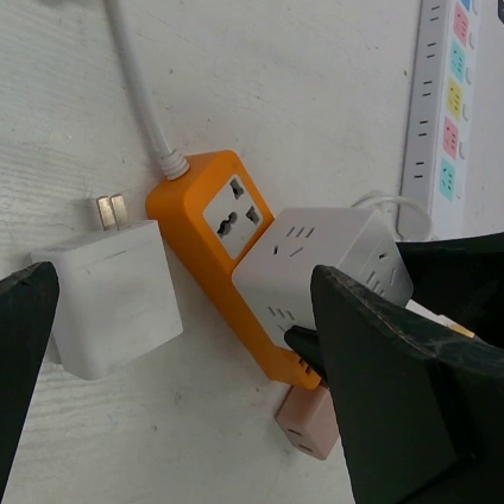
(1) What's the fingertip-to-target distance if the target is the white charger at pixel column 118, row 312 in centimeters? A rough figure will do. Say it as you would aloud.
Solution: six centimetres
